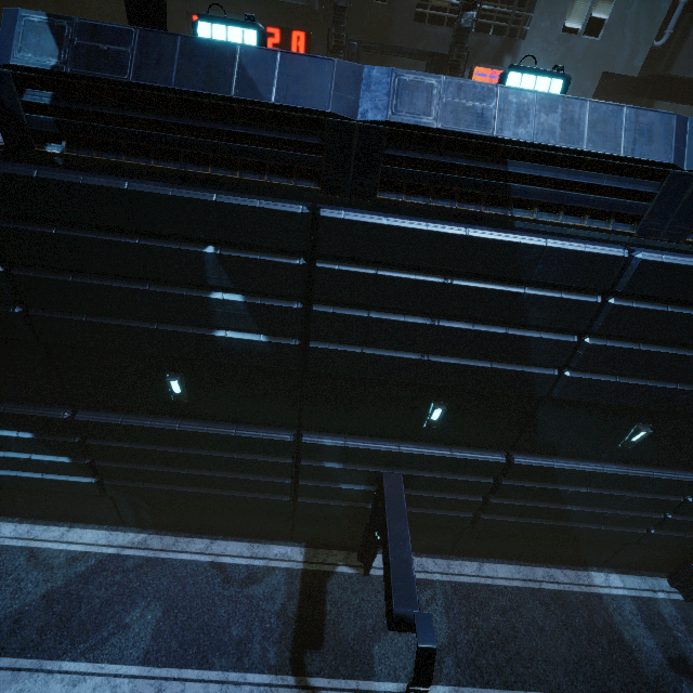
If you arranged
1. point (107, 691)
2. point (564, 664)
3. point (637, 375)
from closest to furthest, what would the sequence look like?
1. point (637, 375)
2. point (107, 691)
3. point (564, 664)

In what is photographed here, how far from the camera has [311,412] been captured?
9.12 metres

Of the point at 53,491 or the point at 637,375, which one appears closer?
the point at 637,375

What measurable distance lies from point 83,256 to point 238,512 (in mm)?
9173

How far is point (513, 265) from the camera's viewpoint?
657cm

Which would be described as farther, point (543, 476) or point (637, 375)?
point (543, 476)

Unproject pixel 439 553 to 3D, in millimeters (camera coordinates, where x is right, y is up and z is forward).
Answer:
(3530, -7906, 13211)

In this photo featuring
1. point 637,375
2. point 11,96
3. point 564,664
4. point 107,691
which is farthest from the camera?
point 564,664

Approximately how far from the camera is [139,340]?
770 centimetres

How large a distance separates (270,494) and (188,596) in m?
4.24

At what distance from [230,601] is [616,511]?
1271cm

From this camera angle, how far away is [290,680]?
9.80 meters

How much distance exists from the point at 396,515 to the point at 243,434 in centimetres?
459

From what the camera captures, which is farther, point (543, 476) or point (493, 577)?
point (493, 577)

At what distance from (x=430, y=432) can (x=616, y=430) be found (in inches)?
194

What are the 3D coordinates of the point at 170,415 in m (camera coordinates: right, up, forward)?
(-4.72, -1.84, 9.30)

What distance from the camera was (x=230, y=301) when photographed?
280 inches

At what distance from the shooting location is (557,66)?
21.5ft

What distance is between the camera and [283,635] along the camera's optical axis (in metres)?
10.6

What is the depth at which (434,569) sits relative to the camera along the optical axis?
12.7 meters

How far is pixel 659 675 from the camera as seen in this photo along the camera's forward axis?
10961mm

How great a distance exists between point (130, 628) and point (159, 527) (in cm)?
290

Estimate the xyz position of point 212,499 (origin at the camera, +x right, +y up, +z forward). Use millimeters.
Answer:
(-4278, -4902, 11086)
